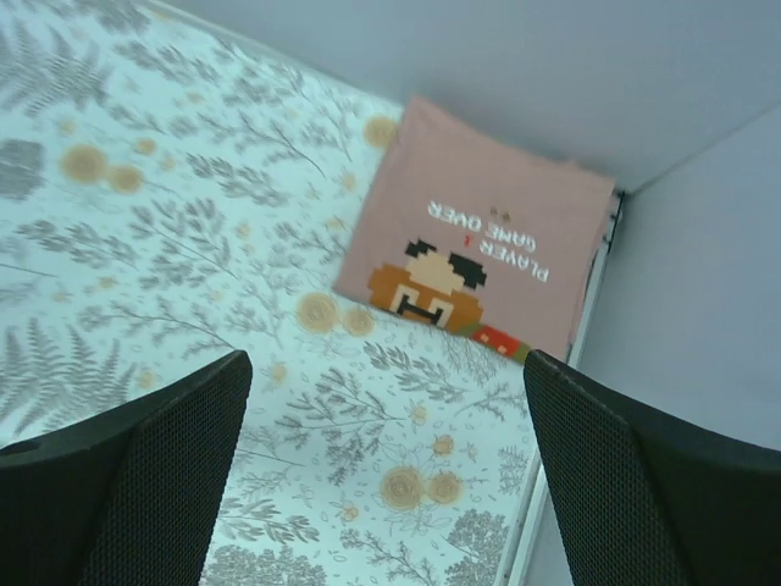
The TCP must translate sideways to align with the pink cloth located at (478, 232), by 92 millimetres to the right.
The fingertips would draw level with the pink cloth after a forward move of 296 millimetres.
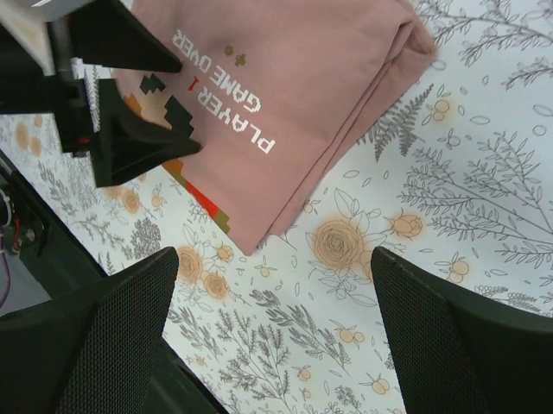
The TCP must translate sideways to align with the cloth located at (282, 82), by 5 millimetres to the right.
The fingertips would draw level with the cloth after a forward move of 164 millimetres.
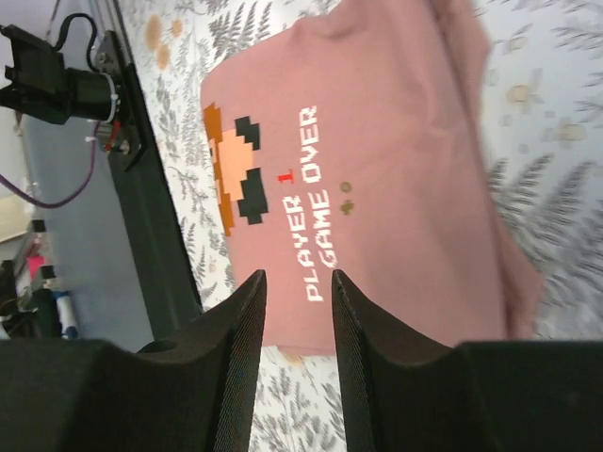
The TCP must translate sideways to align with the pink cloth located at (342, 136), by 27 millimetres to the right.
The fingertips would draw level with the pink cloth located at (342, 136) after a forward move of 122 millimetres.
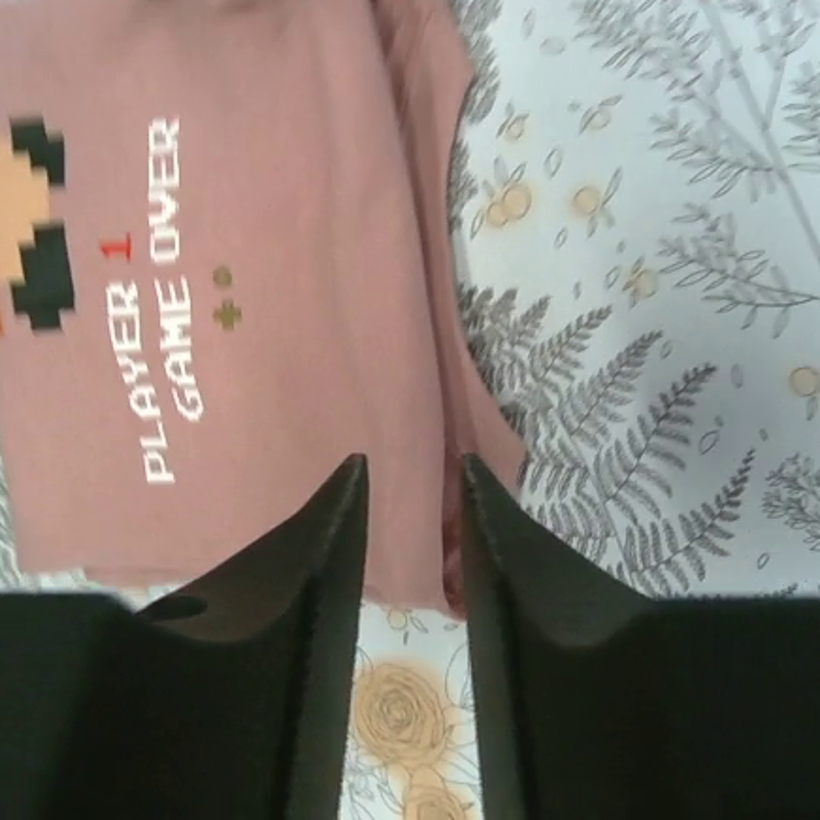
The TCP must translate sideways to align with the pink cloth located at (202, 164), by 78 millimetres to the left.
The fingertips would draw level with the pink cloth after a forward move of 149 millimetres.
